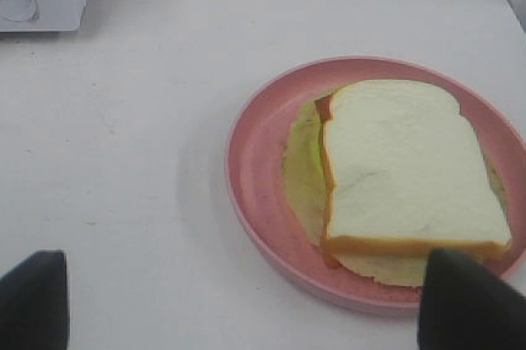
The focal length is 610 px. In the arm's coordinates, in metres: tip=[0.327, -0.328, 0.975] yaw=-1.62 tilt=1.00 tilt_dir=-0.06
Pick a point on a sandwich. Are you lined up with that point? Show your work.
Sandwich: at (407, 165)
Spot straight below the gripper: below the image
Offset right in the image ≈ 0.112 m
Offset up in the image ≈ 0.167 m
Image right, in the arm's axes = (cos(yaw), sin(yaw)) = (cos(-1.62), sin(-1.62)) = (-0.049, -0.999)
Image up, in the arm's axes = (-sin(yaw), cos(yaw)) = (0.999, -0.049)
Move = offset right × image right + offset up × image up = 0.112 × (-0.049, -0.999) + 0.167 × (0.999, -0.049) = (0.161, -0.120) m
Target = tip + move = (0.327, -0.328) + (0.161, -0.120) = (0.488, -0.448) m
Distance to move = √(0.161² + (-0.120)²) = 0.201 m
Lined up (within 0.02 m)? 0.201 ≥ 0.02, so no
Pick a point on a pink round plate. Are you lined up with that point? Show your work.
Pink round plate: at (258, 172)
Spot straight below the gripper: below the image
Offset right in the image ≈ 0.022 m
Offset up in the image ≈ 0.188 m
Image right, in the arm's axes = (cos(yaw), sin(yaw)) = (cos(-1.62), sin(-1.62)) = (-0.049, -0.999)
Image up, in the arm's axes = (-sin(yaw), cos(yaw)) = (0.999, -0.049)
Move = offset right × image right + offset up × image up = 0.022 × (-0.049, -0.999) + 0.188 × (0.999, -0.049) = (0.187, -0.031) m
Target = tip + move = (0.327, -0.328) + (0.187, -0.031) = (0.514, -0.359) m
Distance to move = √(0.187² + (-0.031)²) = 0.190 m
Lined up (within 0.02 m)? 0.190 ≥ 0.02, so no
